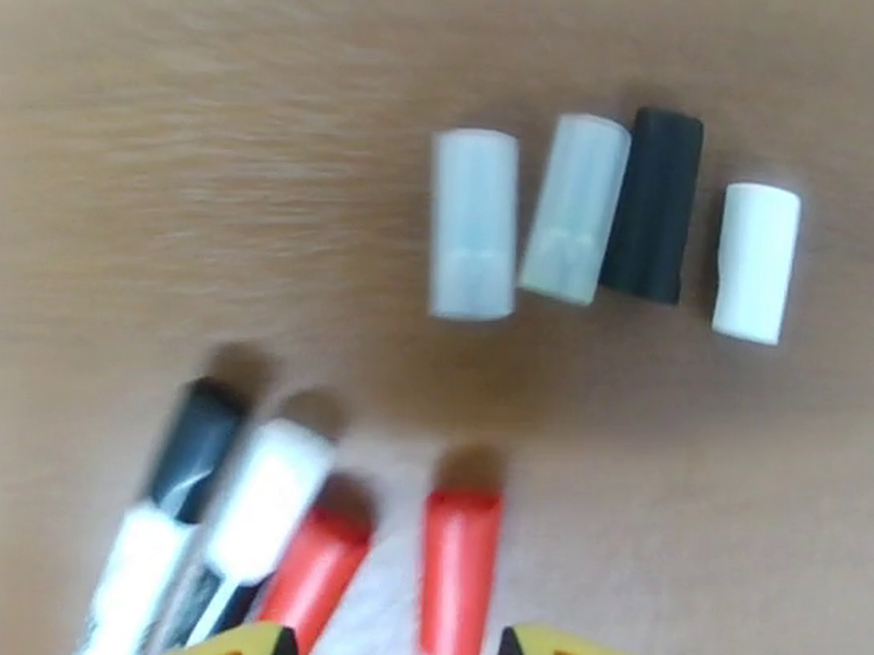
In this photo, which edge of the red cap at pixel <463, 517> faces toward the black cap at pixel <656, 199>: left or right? right
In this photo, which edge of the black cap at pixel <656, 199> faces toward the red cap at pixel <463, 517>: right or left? left
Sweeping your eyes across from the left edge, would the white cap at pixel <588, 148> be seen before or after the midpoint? after
